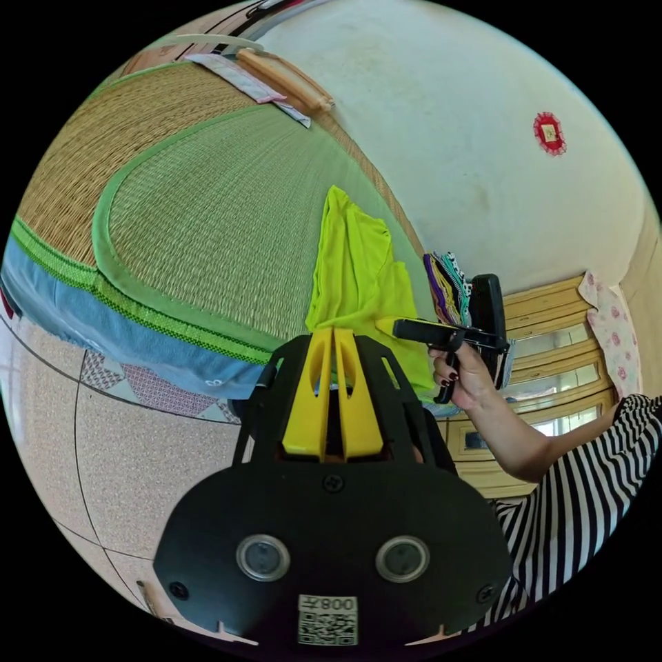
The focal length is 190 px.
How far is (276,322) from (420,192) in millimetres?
1190

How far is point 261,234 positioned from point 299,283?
0.245 feet

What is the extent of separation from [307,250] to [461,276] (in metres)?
1.068

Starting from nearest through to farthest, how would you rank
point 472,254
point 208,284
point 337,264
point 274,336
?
point 208,284
point 274,336
point 337,264
point 472,254

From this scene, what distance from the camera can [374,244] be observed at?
37.3cm

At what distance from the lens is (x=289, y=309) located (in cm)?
20.7

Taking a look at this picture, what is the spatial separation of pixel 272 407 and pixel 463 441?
75.63 inches

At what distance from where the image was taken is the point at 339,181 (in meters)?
0.412

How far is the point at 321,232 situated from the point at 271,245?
0.114 m

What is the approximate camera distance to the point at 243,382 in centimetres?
19.9

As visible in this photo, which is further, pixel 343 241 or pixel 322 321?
pixel 343 241

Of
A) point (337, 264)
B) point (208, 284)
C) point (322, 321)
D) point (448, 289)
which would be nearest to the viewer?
point (208, 284)

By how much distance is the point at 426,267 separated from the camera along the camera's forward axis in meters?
1.073

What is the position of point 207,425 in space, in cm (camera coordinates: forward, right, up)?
(56.3, -44.9, -32.1)

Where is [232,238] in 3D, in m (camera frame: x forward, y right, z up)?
(0.164, -0.101, 0.097)

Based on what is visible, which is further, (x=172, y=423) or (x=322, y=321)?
(x=172, y=423)

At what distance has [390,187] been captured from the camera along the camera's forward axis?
2.886 feet

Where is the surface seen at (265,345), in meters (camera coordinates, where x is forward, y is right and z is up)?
(0.172, -0.062, -0.009)

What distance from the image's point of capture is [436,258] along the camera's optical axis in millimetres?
1052

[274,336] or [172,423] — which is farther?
[172,423]

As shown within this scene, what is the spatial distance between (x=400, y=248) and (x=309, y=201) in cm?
50.2

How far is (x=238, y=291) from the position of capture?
16.1cm

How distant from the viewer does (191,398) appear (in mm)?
540
